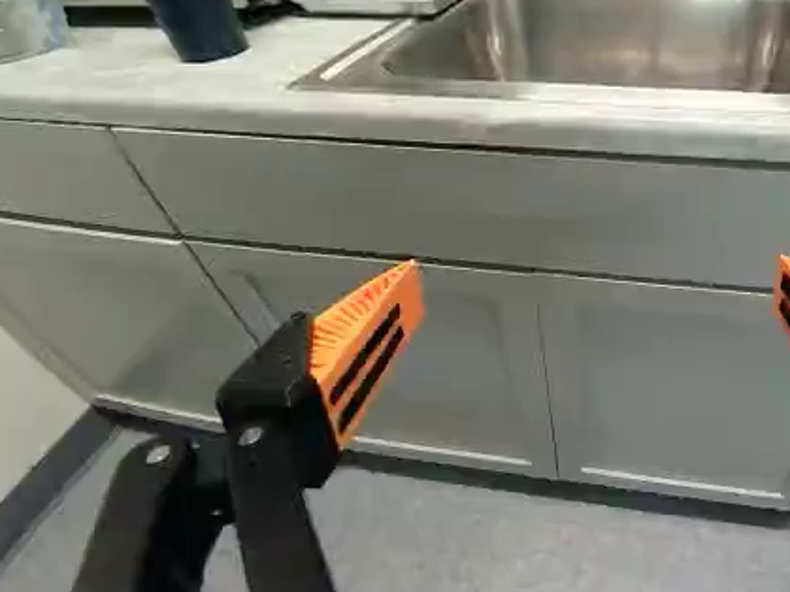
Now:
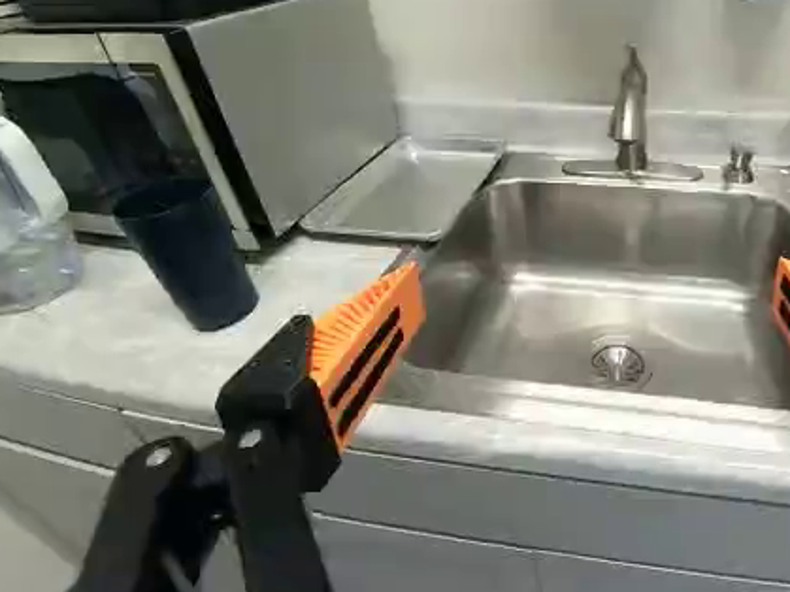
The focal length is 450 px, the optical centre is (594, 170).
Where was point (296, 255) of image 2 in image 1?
[287, 25]
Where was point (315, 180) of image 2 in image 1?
out of view
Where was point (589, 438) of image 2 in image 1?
[590, 109]
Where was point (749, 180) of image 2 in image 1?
out of view
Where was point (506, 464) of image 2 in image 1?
[506, 140]
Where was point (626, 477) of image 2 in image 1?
[628, 143]
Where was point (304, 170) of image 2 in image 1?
out of view
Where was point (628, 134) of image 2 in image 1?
out of view
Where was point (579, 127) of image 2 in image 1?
out of view
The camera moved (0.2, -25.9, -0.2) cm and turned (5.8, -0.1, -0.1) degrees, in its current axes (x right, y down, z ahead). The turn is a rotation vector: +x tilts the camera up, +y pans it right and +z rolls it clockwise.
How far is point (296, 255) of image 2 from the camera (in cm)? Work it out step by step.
Match in image 1: (287, 25)
Lens distortion: small
Corrected for the turn = (287, 25) rotated by (-5.8, 0.1, 0.1) degrees = (297, 73)
Shift in y = 73 - 255 = -182 px
Pixels from centre = 73 - 170 = -97 px
Depth = (focal length * move down - pixels from centre * move ahead) / shift = (450 * (-25.9) - (-97) * (-0.2)) / (-182) = (-11655 - 19.4) / (-182) = -11674.4 / (-182) = 64.1 cm
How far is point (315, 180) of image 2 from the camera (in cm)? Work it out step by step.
Match in image 1: out of view, so can't triangulate
Estimated depth ≈ 68.9 cm
